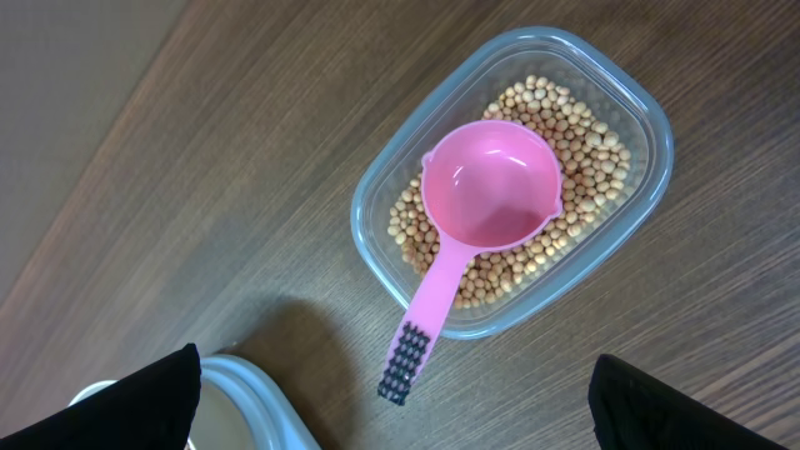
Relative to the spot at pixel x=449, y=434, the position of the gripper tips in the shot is higher.
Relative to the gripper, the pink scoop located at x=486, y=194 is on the right.
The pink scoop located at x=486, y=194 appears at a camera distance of 9.3 inches.
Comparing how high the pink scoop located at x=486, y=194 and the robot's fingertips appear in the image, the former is higher.
